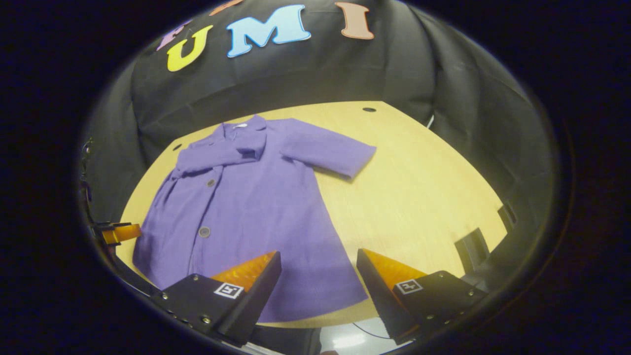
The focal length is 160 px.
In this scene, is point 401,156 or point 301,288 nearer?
point 301,288

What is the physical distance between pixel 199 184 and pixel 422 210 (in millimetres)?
413

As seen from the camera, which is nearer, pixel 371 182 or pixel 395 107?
pixel 371 182

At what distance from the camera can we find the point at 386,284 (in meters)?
0.077

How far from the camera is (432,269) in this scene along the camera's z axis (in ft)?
0.421

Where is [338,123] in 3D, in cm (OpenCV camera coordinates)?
(6.6, -19.6, 43.8)

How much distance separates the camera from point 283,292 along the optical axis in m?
0.131

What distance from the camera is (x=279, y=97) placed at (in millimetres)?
575

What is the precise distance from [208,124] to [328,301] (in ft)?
2.818

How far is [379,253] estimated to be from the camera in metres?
0.162

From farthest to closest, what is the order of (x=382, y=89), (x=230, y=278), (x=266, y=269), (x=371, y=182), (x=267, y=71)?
(x=382, y=89)
(x=267, y=71)
(x=371, y=182)
(x=266, y=269)
(x=230, y=278)

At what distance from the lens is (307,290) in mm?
133

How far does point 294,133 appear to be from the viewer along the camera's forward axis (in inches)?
14.34

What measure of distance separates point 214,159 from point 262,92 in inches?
17.02

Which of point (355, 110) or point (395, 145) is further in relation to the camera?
point (355, 110)

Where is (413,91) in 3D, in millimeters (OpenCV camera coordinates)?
(446, -468, 509)

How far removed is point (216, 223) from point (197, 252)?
0.209 ft

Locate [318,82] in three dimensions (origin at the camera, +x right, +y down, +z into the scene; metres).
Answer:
(0.007, -0.468, 0.540)

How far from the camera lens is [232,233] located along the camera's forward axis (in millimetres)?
190

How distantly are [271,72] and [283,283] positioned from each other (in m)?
0.731

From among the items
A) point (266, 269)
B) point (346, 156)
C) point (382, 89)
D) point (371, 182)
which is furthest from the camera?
point (382, 89)

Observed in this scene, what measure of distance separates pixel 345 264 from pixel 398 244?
7.3 centimetres

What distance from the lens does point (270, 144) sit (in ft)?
1.176
